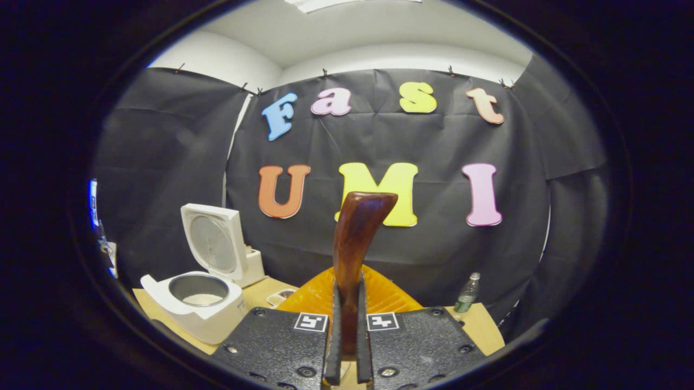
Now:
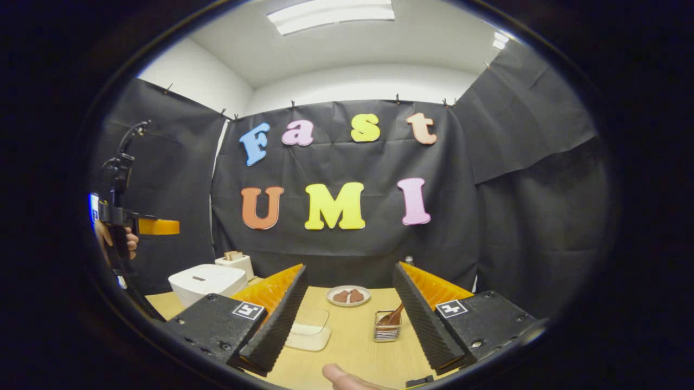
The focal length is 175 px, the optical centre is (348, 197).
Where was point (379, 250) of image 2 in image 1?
[432, 258]
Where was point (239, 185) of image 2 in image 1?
[257, 163]
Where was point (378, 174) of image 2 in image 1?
[437, 155]
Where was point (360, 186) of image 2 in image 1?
[413, 169]
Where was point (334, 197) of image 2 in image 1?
[377, 181]
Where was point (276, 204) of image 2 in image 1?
[299, 187]
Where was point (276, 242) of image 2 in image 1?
[297, 237]
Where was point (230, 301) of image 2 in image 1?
on the gripper
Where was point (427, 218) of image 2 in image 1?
[498, 218]
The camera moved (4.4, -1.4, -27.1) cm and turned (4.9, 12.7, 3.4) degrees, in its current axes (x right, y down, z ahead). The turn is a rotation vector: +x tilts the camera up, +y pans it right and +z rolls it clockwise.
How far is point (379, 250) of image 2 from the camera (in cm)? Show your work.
Same point in image 1: (432, 258)
Lens distortion: too large to triangulate
Estimated depth ≈ 92.7 cm
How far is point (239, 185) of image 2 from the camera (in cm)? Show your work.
Same point in image 1: (257, 163)
Lens distortion: too large to triangulate
Estimated depth ≈ 97.8 cm
